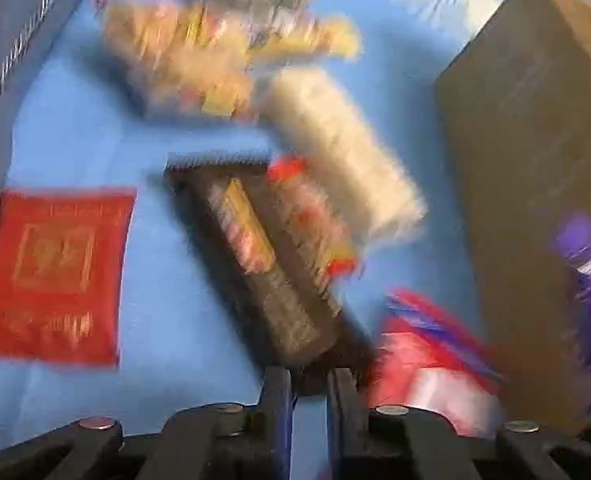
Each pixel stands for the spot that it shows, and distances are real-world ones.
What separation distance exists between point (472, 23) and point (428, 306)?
405mm

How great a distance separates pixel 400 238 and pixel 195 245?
0.12 m

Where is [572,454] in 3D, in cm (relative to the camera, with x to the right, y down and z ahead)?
(4.4, 3.5, 8.4)

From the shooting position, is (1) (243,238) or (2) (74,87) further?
(2) (74,87)

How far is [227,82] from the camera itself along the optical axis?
29.6 cm

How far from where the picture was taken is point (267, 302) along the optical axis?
0.770ft

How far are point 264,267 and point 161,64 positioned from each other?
11.2cm

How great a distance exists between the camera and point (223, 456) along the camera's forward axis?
0.10 meters

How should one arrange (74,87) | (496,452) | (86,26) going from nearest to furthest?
(496,452) < (74,87) < (86,26)

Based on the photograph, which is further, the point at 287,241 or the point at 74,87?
the point at 74,87

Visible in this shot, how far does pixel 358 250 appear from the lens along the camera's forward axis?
30.2cm

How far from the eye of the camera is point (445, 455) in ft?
0.28

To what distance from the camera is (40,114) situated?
0.885ft

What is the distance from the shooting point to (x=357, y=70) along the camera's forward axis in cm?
42.0

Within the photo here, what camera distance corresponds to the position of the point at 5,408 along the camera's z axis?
179 millimetres

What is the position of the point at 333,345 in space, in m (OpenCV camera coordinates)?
(0.015, 0.042, 0.236)

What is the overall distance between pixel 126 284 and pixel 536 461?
0.609 feet

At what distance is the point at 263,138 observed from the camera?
1.073 ft

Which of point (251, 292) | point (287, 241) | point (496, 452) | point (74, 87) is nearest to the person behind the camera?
point (496, 452)

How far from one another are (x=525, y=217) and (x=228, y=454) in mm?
264

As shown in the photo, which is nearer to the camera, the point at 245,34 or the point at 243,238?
the point at 243,238

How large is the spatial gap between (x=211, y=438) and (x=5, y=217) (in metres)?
0.17

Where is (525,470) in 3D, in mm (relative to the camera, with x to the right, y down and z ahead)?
(34, 35, 79)
